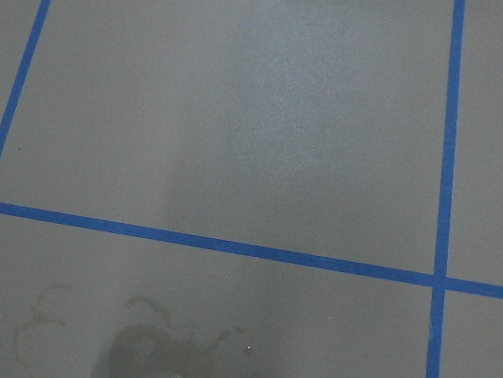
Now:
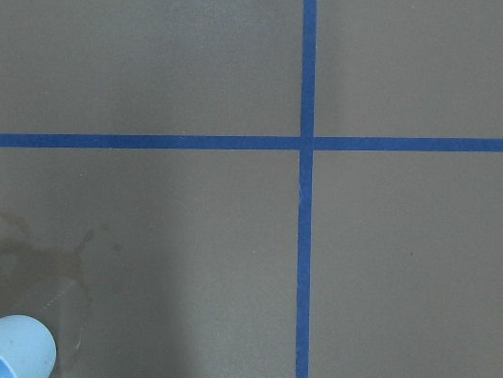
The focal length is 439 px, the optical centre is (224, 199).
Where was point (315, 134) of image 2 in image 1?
[448, 275]
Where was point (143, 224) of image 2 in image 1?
[275, 333]
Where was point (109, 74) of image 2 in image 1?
[265, 195]
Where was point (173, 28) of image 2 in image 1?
[325, 165]
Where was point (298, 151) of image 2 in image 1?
[430, 288]
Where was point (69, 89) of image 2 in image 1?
[229, 202]
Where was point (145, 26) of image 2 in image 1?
[301, 160]
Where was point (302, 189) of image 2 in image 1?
[432, 325]
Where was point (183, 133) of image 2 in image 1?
[324, 255]
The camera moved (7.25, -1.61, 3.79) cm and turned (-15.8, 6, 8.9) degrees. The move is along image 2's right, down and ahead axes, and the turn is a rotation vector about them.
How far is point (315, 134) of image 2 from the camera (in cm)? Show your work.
Match in image 1: (448, 275)
Lens distortion: small
Corrected for the turn = (448, 275) rotated by (15.8, -6, -8.9) degrees = (392, 122)
Parallax in x = 392 - 315 = 77 px
Pixels from centre = 392 - 224 = 168 px
Depth = (focal length * move right - pixels from centre * move ahead) / parallax = (439 * 7.25 - 168 * 3.79) / 77 = (3182.75 - 636.72) / 77 = 2546.03 / 77 = 33.1 cm
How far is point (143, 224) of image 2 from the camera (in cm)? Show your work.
Match in image 1: (275, 333)
Lens distortion: small
Corrected for the turn = (275, 333) rotated by (15.8, -6, -8.9) degrees = (237, 202)
Parallax in x = 237 - 143 = 94 px
Pixels from centre = 237 - 224 = 13 px
Depth = (focal length * move right - pixels from centre * move ahead) / parallax = (439 * 7.25 - 13 * 3.79) / 94 = (3182.75 - 49.27) / 94 = 3133.48 / 94 = 33.3 cm
